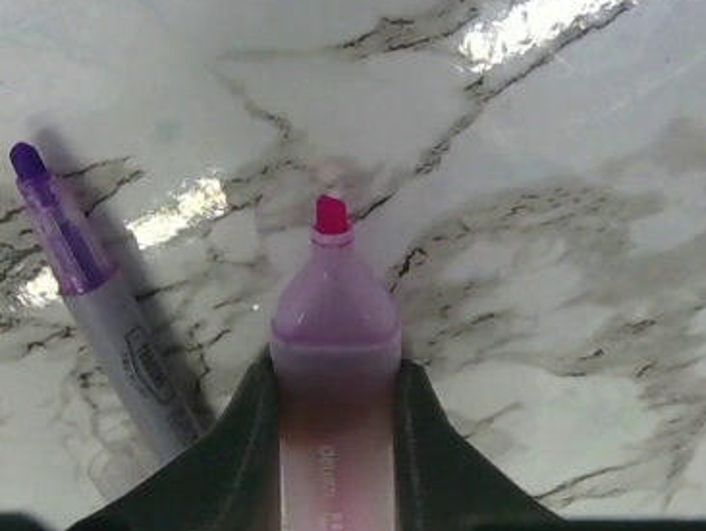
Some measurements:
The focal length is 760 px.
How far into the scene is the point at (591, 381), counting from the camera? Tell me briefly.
Around 6.0 inches.
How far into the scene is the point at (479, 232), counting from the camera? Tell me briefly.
Around 5.3 inches.
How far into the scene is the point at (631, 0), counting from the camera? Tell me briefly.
Around 4.5 inches.
